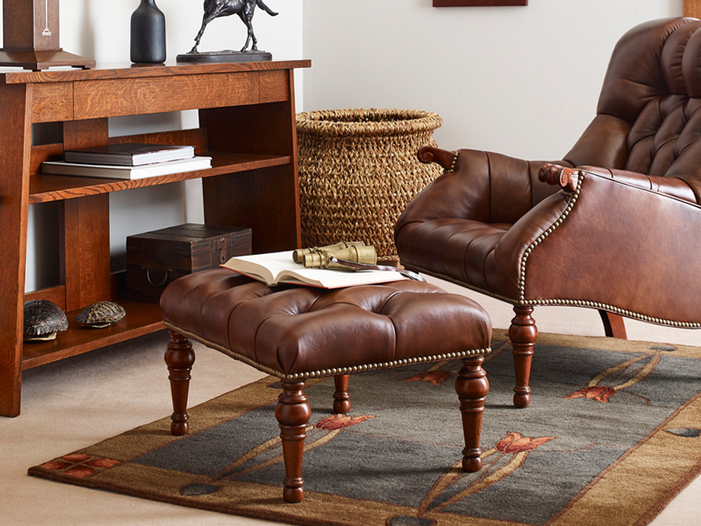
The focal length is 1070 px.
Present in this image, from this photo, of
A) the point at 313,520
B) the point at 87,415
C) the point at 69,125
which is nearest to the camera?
the point at 313,520

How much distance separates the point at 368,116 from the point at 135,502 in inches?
105

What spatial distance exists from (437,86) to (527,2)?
1.74ft

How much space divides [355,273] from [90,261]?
129 centimetres

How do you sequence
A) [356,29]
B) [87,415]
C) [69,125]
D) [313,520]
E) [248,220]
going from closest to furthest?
1. [313,520]
2. [87,415]
3. [69,125]
4. [248,220]
5. [356,29]

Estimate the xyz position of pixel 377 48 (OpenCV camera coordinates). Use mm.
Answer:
(123, -957, 4768)

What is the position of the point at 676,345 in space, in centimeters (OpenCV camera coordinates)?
(98, 25, 317)

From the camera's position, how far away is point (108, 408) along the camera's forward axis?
2.68 metres

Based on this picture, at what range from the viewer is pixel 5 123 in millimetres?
2619

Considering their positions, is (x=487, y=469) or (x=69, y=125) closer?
(x=487, y=469)

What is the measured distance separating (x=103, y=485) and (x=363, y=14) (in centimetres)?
312

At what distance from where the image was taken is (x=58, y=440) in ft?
8.01

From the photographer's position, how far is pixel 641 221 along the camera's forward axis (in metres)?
2.62

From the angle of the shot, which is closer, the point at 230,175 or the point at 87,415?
the point at 87,415

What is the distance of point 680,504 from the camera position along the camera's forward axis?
1986 mm

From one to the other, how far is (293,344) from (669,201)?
1198 mm

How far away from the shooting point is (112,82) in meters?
2.94

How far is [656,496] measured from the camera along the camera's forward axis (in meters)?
2.00

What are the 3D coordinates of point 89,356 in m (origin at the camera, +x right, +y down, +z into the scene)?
(-0.78, 0.28, 3.20)

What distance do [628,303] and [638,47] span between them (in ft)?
3.13

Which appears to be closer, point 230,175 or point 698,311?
point 698,311

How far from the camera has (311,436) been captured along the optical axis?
2.40m

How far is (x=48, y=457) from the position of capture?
233 centimetres
